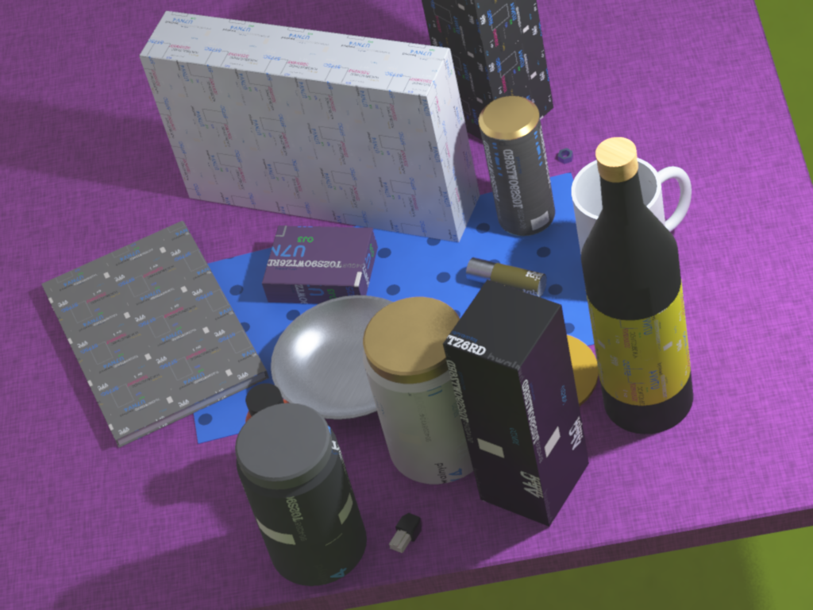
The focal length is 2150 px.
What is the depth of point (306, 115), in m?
1.905
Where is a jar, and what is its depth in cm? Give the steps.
Location: (416, 389)
Opposite edges: (372, 395), (453, 388)
Size in pixels = sqrt((453 - 372)**2 + (395 - 388)**2) = 81 px
Real size ~ 6.8 cm
Distance from the camera = focal length * real size / size in pixels = 2150 * 6.8 / 81 = 180.5 cm
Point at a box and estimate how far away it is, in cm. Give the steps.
Location: (314, 123)
Opposite edges: (157, 105), (469, 147)
Size in pixels = sqrt((469 - 157)**2 + (147 - 105)**2) = 315 px
Real size ~ 28.9 cm
Distance from the camera = focal length * real size / size in pixels = 2150 * 28.9 / 315 = 197.3 cm
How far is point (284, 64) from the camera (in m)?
1.883
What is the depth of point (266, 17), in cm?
221.7
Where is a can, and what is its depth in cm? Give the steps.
Location: (518, 165)
Opposite edges: (488, 171), (546, 160)
Size in pixels = sqrt((546 - 488)**2 + (171 - 160)**2) = 59 px
Real size ~ 5.3 cm
Distance from the camera = focal length * real size / size in pixels = 2150 * 5.3 / 59 = 193.1 cm
